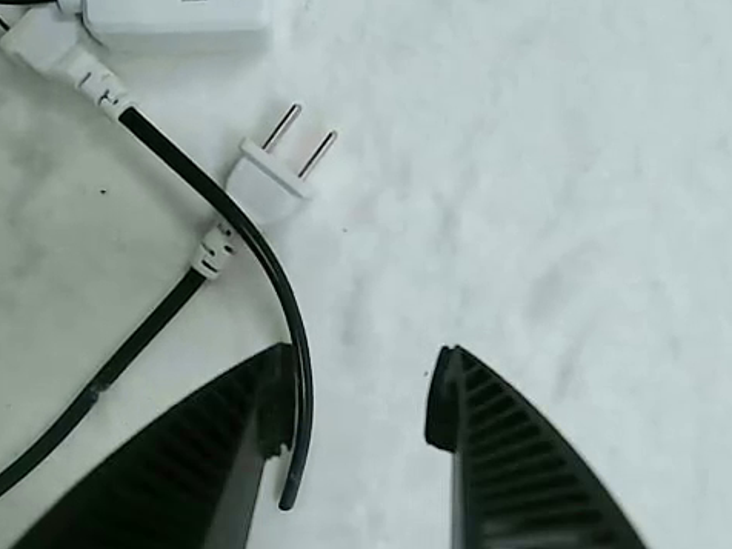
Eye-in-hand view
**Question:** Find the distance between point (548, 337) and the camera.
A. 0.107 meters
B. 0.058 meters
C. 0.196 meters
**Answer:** C. 0.196 meters

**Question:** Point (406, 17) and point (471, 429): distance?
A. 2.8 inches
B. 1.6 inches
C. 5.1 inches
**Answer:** C. 5.1 inches

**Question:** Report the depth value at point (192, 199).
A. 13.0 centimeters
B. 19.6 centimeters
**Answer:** B. 19.6 centimeters

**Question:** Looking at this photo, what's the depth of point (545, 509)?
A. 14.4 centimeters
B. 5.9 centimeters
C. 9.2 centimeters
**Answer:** C. 9.2 centimeters

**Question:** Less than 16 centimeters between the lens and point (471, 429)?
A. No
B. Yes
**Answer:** B. Yes

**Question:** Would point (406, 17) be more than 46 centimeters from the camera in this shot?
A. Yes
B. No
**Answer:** B. No

